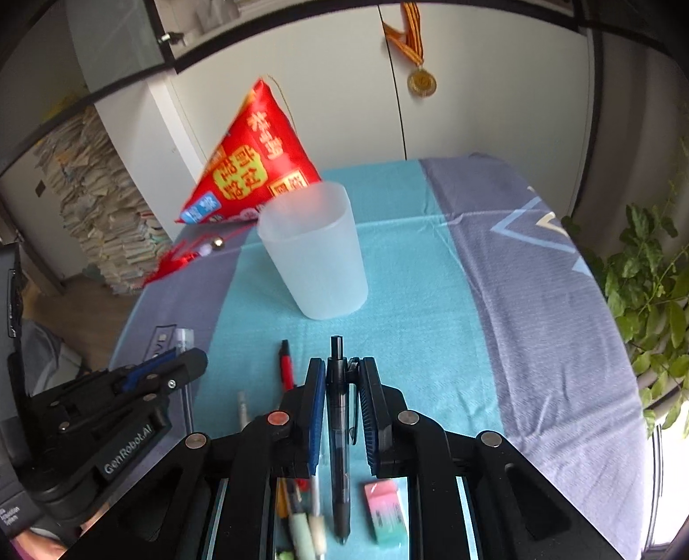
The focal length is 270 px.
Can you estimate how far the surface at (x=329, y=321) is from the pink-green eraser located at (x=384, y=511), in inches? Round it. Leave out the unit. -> 6
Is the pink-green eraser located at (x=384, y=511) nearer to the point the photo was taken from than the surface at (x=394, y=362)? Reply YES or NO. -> YES
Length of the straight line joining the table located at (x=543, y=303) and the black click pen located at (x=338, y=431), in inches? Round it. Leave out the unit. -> 8
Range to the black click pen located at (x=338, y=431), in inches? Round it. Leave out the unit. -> 4
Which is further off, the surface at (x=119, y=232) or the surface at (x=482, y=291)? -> surface at (x=119, y=232)
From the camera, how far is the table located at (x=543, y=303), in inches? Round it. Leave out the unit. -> 8
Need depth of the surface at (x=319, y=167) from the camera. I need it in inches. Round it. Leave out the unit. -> 26
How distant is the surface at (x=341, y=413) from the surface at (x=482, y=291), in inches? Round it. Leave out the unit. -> 7
